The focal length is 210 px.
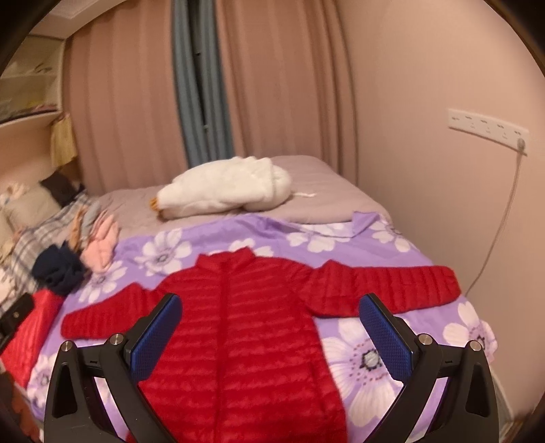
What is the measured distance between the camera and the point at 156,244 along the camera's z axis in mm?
749

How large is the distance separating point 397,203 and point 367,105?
0.724m

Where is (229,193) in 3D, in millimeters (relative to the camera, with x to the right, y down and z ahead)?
(-156, -152, 765)

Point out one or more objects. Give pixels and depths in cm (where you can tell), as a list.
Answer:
- wall (442,204): 76.0 cm
- sheet (374,357)

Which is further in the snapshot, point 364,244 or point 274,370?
point 364,244

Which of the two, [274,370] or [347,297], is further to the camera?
[347,297]

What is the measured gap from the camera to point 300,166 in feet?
4.010

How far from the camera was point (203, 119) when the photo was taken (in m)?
1.270

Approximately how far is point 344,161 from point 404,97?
75.7cm

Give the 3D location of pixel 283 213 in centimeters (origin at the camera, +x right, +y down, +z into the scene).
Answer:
(4.6, -7.7, 76.9)

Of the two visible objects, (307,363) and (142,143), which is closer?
(307,363)

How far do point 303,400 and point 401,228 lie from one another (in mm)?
1215

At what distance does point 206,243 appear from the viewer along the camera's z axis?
0.746 m

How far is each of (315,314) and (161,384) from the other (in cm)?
36.2

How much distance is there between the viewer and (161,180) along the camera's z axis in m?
1.426

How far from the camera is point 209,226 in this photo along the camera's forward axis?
75.5 centimetres

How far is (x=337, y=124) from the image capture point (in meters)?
1.386

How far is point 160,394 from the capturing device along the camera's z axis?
0.270m
